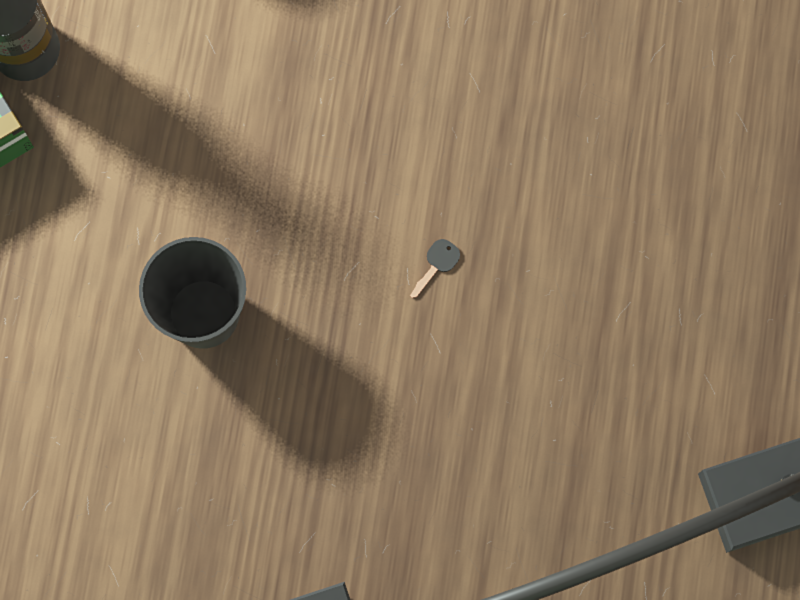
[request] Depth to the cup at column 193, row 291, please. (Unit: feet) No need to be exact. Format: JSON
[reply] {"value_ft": 6}
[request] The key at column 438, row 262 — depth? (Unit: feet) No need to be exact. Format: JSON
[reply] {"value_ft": 6}
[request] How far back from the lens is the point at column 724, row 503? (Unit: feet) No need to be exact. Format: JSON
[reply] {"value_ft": 5}
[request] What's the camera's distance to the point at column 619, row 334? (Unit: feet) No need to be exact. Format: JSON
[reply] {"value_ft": 6}
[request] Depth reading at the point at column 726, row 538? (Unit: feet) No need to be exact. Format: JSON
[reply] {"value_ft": 5}
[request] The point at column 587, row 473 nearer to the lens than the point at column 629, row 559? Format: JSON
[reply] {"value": false}
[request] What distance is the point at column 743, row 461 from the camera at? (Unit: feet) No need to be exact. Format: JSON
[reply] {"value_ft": 5}
